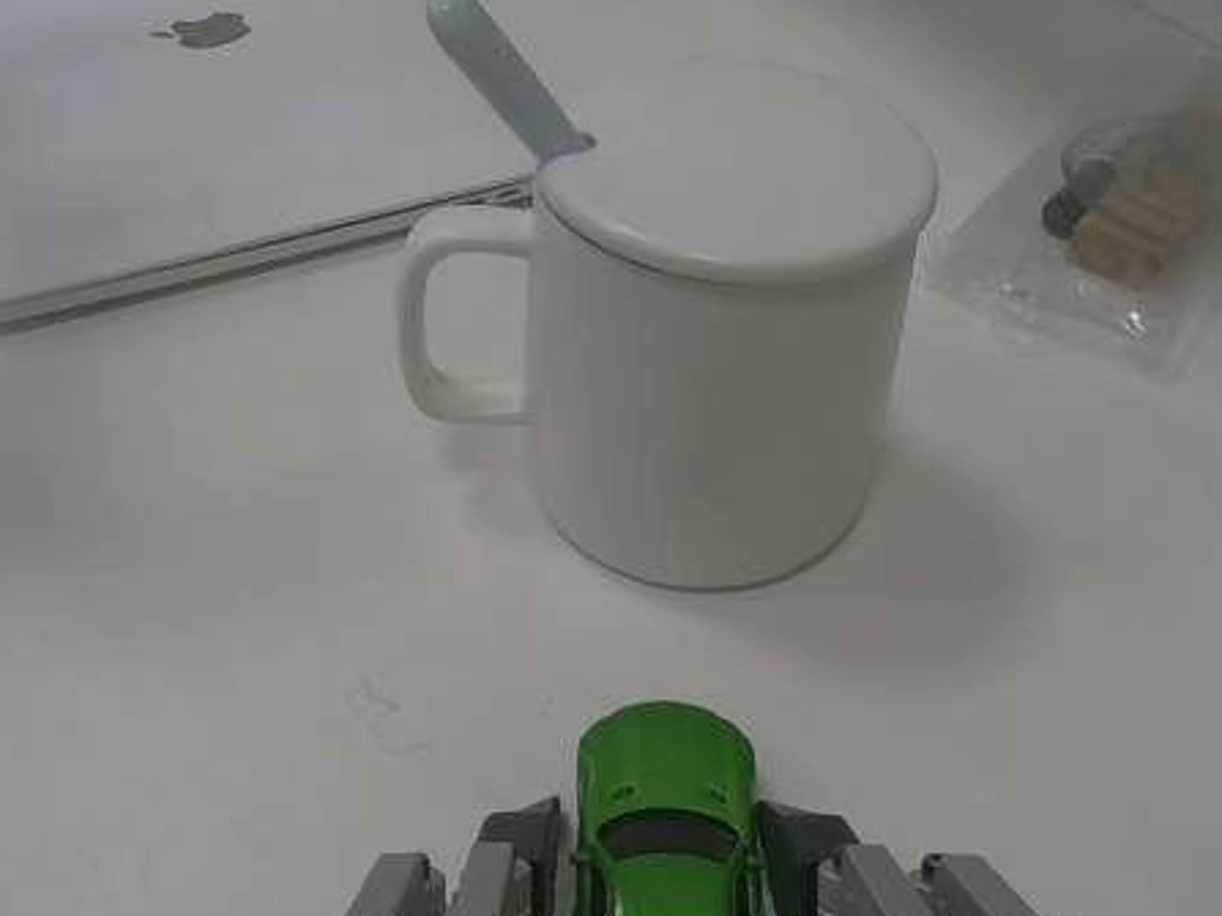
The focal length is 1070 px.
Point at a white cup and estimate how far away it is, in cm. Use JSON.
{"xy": [698, 329], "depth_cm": 21.2}
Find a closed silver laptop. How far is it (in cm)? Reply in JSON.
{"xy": [200, 121], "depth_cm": 39.2}
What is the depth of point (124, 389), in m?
0.312
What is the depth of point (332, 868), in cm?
22.1
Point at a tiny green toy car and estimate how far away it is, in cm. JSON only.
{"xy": [665, 827], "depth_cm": 20.3}
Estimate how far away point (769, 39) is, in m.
0.474
